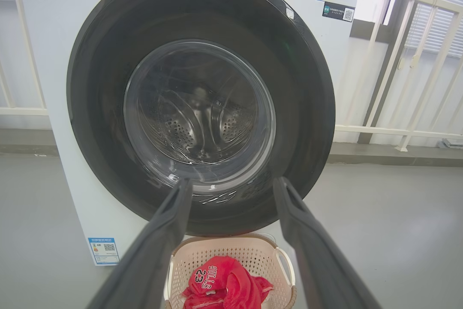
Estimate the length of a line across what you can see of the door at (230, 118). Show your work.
True span ≈ 47.8 cm
Edges: (70, 118), (334, 118)
Span in the image = 334 - 70 = 264 px
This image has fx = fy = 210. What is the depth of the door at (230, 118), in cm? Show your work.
Depth = focal length * true span / span in the image = 210 * 47.8 / 264 = 38.0 cm
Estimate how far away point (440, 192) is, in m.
1.191
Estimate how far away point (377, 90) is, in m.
1.507
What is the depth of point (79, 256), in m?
0.637
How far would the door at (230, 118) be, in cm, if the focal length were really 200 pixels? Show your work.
Depth = focal length * true span / span in the image = 200 * 47.8 / 264 = 36.2 cm
